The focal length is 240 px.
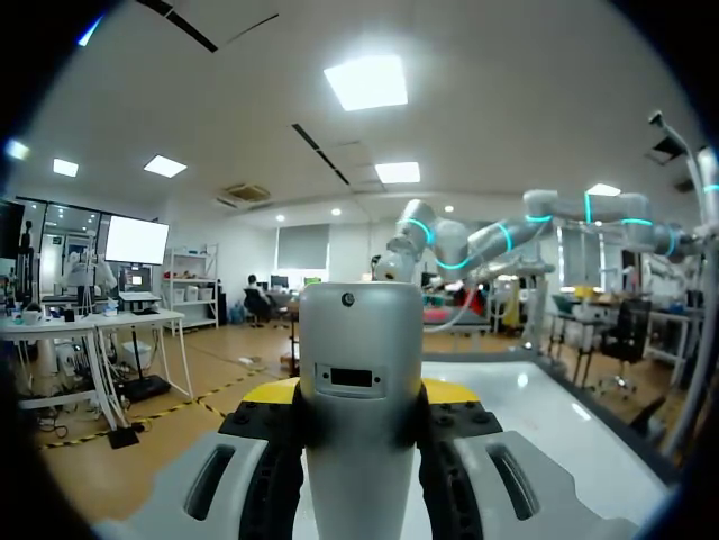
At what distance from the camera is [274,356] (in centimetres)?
292.7

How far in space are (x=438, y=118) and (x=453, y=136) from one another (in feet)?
1.222

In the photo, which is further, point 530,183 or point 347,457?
point 530,183

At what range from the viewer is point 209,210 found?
419.8 cm

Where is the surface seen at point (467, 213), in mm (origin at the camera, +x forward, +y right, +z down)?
(4504, 2136, -1352)

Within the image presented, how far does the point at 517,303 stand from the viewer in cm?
362.8

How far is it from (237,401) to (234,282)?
385.6 cm

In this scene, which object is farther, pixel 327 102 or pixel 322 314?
pixel 327 102

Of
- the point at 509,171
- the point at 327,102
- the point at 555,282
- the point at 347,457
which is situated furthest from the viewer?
the point at 555,282

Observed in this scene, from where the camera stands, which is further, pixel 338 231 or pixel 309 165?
pixel 338 231

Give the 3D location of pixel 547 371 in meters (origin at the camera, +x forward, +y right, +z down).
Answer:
(0.523, 0.553, 0.283)

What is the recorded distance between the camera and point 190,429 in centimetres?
103.9

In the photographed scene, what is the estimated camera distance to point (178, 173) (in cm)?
257.5

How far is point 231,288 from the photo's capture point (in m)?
4.775

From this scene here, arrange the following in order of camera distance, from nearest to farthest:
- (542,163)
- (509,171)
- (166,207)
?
(542,163)
(509,171)
(166,207)

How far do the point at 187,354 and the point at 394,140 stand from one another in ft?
12.228

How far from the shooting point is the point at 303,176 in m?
3.363

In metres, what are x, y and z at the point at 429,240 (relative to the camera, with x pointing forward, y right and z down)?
(0.619, 0.173, -0.102)

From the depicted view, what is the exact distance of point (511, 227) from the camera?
57.7 centimetres

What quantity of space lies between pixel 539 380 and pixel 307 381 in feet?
2.250

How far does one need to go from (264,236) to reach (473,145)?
5.095 m

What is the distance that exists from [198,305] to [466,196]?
18.129ft

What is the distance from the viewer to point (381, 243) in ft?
16.553
